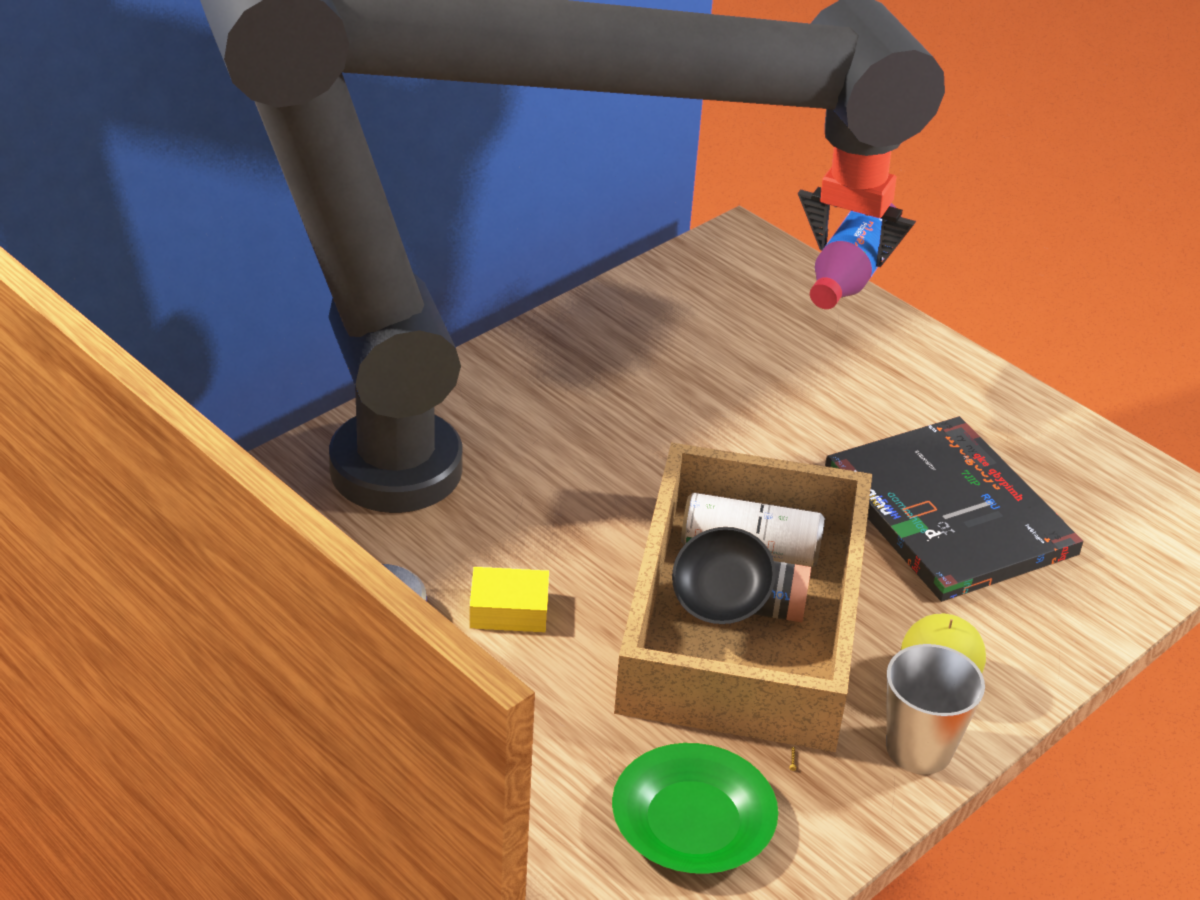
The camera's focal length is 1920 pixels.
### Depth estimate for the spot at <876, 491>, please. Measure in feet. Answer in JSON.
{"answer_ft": 6.4}

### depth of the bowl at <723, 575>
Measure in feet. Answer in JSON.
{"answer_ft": 5.9}

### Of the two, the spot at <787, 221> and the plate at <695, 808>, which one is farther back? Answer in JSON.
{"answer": "spot at <787, 221>"}

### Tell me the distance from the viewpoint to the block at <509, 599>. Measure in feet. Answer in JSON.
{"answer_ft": 5.9}

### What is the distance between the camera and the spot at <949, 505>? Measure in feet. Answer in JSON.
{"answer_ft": 6.4}

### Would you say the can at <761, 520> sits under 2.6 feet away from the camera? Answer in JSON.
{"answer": false}

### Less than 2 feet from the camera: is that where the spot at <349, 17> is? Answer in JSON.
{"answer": false}

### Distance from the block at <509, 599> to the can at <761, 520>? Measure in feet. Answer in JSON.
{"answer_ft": 0.8}

